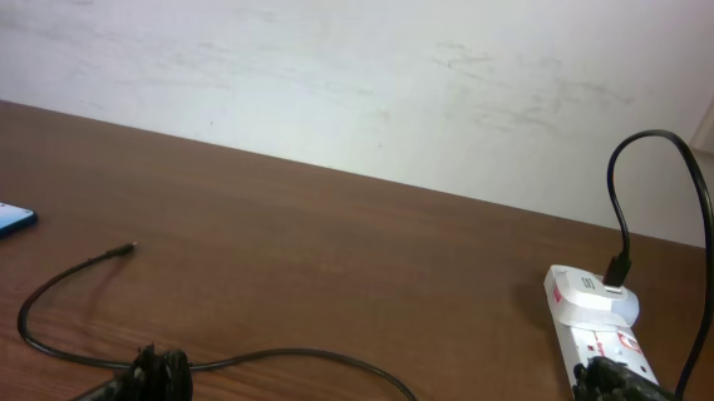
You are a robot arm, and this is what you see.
Q1. Could you tell me how far to the left or right the white adapter @ (592, 307) is from the fingers, in inches?
A1. 6.6 in to the right

Q2. please estimate depth for the white adapter @ (592, 307)
Use inches.
A2. about 13.4 in

